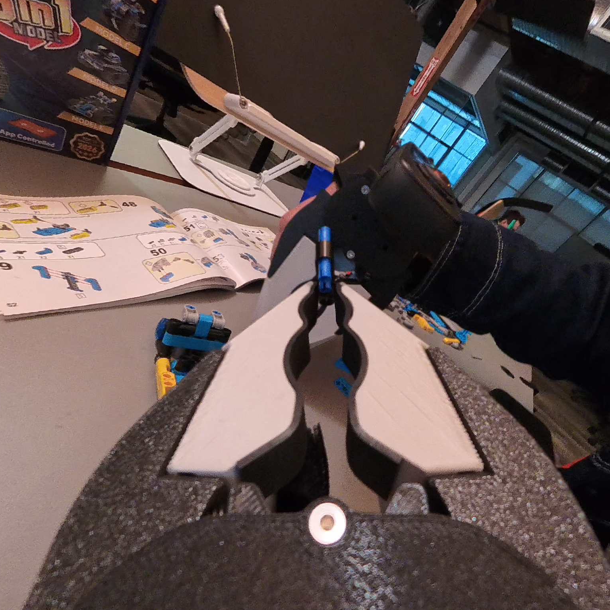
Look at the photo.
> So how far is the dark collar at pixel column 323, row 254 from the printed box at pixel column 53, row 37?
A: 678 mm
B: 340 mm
B
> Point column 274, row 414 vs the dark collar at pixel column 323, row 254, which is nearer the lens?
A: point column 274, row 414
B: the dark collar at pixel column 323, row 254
A
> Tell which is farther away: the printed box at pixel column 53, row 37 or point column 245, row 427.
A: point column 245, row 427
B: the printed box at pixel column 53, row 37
B
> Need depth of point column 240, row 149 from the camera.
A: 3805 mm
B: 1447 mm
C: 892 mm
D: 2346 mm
A
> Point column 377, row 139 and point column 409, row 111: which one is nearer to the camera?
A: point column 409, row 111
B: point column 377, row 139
B
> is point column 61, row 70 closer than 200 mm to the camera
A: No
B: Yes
A
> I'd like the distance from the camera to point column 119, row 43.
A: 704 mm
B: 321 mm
B
